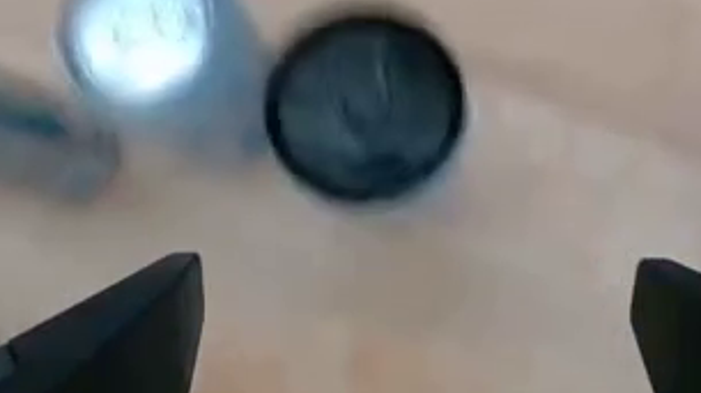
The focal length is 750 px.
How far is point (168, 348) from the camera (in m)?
0.090
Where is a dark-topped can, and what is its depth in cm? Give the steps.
Position in the image: (366, 109)
Opposite edges: (265, 108), (463, 108)
Apparent size = 463 − 265 = 198 px
Physical size ≈ 5.1 cm
Depth = focal length × physical size / apparent size = 750 × 5.1 / 198 = 19.3 cm
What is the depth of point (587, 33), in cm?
34.8
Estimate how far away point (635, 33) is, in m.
0.346
